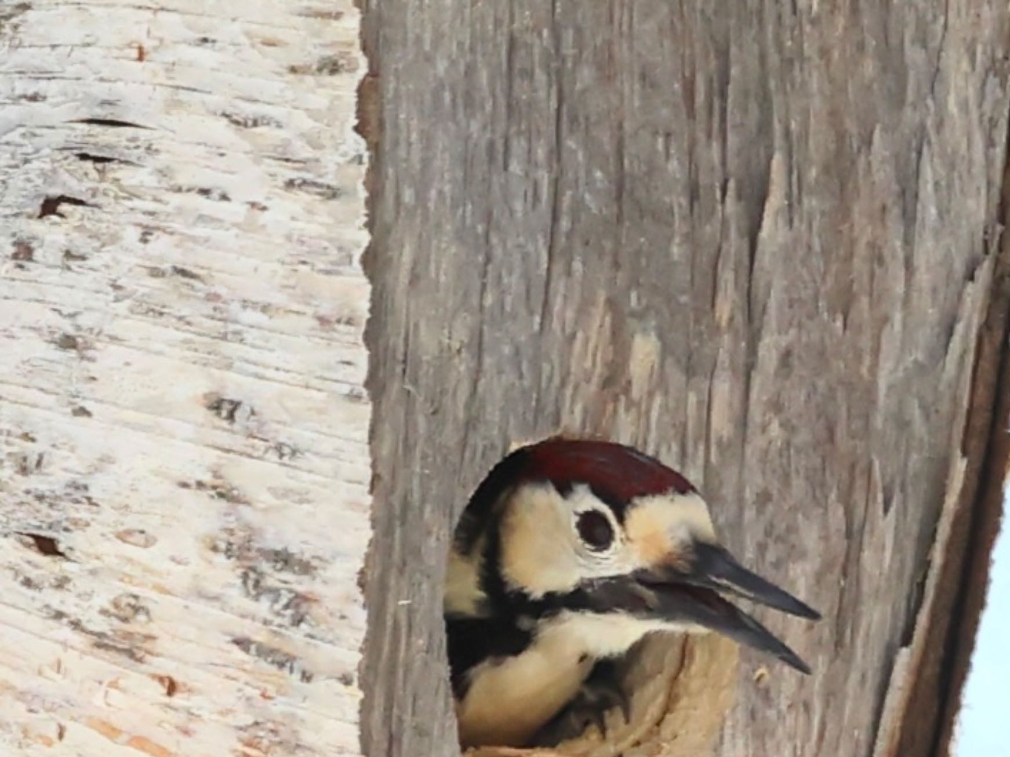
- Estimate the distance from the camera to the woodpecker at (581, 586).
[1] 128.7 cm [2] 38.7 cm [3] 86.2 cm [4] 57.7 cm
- 2
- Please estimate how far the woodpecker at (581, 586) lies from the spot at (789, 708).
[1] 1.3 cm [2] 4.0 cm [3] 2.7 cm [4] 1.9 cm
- 2
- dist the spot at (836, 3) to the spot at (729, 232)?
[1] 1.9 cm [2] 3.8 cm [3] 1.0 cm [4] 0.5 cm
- 2
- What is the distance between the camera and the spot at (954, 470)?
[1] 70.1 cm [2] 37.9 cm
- 2
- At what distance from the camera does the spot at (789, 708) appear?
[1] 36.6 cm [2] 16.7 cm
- 1
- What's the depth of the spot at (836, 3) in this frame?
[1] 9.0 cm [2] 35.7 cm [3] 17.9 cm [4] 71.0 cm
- 2
